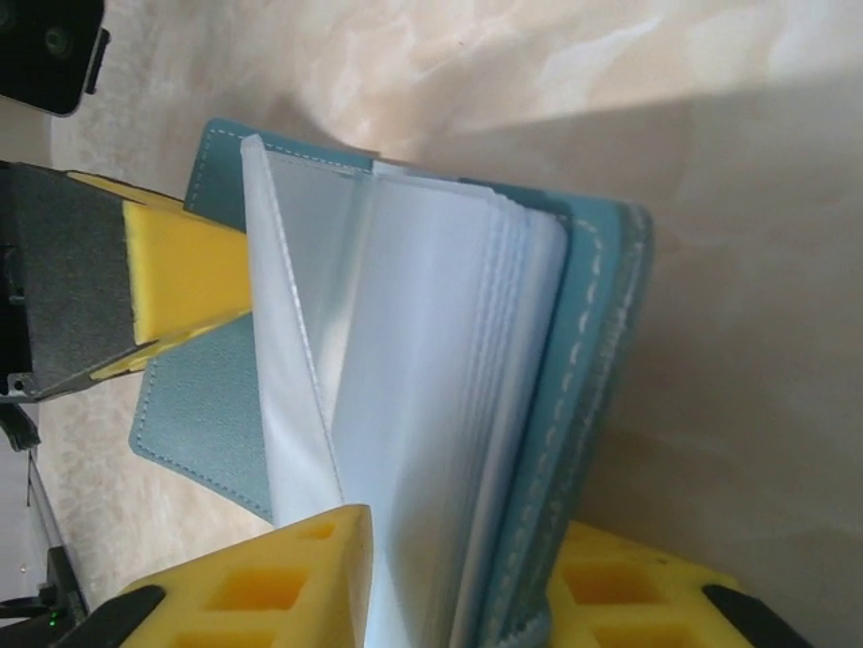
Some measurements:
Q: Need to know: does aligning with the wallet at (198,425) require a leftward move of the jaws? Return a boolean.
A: true
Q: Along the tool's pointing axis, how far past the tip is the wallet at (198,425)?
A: Something like 5.9 centimetres.
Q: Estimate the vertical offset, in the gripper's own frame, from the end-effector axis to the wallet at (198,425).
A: Shift 2.0 centimetres down.
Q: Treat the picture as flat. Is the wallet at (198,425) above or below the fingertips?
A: The wallet at (198,425) appears above the fingertips in the picture.
